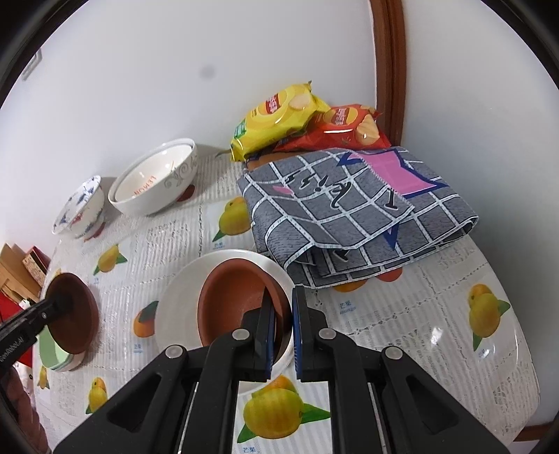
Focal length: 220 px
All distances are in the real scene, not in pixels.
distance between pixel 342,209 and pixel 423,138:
34.4 cm
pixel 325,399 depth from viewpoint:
14.3 cm
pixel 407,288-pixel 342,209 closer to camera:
pixel 407,288
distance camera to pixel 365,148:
29.6 cm
